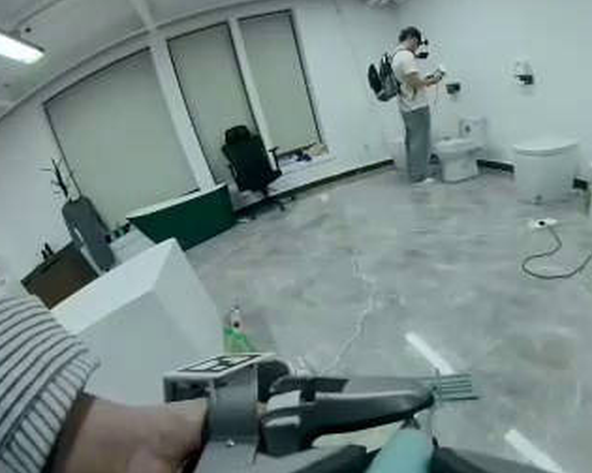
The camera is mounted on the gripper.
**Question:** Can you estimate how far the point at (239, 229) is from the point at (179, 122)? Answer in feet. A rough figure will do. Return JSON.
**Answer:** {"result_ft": 6}

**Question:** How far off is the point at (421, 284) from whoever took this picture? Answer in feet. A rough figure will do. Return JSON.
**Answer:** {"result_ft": 5}

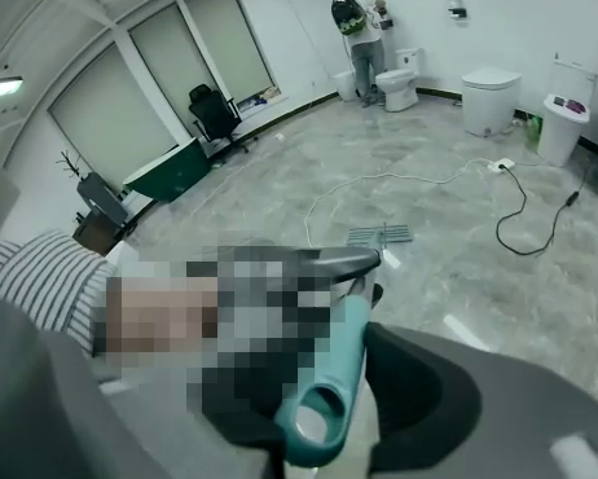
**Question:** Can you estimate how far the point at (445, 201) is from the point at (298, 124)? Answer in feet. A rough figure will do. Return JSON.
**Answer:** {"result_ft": 8}

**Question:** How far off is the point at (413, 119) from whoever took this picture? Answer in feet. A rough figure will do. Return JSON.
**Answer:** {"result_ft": 5}

